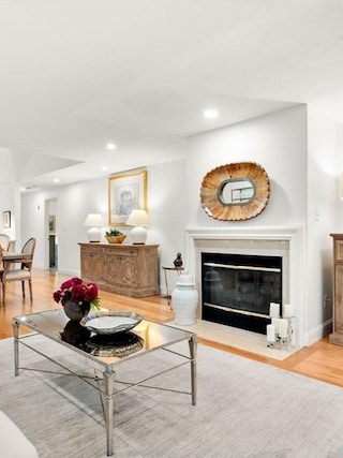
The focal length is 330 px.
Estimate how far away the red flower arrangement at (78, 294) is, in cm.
225.4
